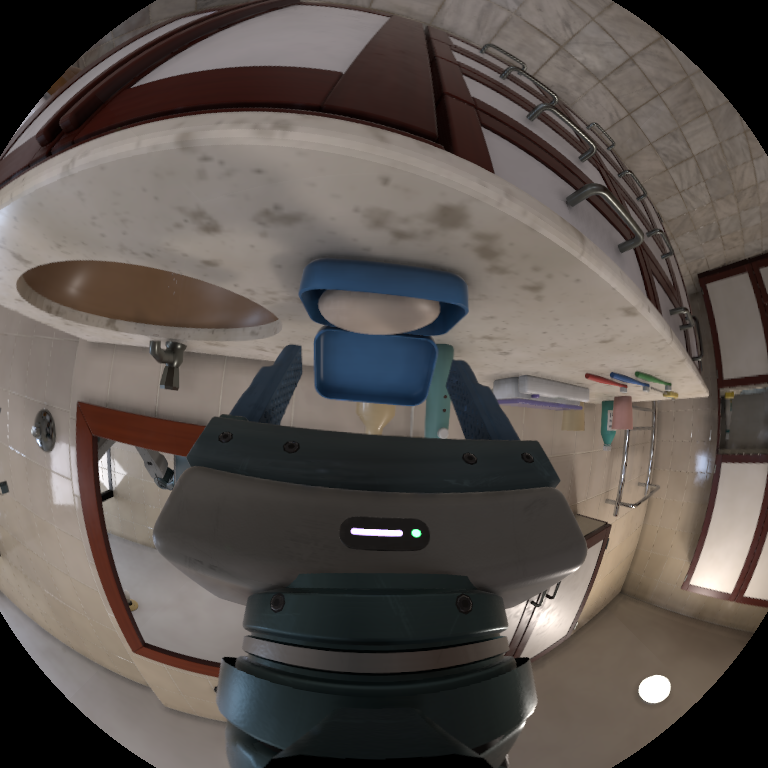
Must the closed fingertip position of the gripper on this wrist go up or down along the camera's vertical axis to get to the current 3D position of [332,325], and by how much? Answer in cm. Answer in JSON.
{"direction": "up", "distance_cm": 3.3}

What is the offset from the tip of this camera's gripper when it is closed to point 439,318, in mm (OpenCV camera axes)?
(47, -39, 35)

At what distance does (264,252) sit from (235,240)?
0.064 feet

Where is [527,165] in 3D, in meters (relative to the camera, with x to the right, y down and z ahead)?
(0.113, -0.173, 0.141)

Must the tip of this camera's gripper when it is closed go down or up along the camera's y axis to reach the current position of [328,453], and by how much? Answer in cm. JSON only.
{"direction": "down", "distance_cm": 3.0}

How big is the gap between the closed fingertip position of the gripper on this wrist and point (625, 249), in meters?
0.28

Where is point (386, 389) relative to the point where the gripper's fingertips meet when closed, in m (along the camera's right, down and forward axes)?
(0.007, 0.016, 0.085)

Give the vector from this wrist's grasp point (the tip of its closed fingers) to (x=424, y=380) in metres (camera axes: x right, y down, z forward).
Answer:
(0.041, 0.008, 0.077)

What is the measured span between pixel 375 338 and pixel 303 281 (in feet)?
0.30

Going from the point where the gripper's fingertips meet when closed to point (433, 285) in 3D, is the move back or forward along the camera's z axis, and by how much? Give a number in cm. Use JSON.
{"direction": "back", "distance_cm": 2.6}

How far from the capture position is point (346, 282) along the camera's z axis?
134mm

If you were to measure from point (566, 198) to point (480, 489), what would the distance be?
0.23 m

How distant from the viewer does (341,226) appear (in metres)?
0.11

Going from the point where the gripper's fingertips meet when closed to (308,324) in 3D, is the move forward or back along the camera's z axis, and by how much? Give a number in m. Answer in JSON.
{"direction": "forward", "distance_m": 0.101}

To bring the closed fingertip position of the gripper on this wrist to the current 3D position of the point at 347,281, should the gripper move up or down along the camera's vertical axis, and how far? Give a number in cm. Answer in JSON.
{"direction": "up", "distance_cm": 4.3}

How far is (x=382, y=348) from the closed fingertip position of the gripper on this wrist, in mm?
64

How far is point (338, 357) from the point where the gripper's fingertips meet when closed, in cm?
7.5

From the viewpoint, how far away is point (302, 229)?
112 mm

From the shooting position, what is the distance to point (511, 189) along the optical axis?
0.274 feet

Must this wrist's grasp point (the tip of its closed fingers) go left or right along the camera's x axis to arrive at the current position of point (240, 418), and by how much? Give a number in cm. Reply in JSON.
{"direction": "left", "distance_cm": 4.8}
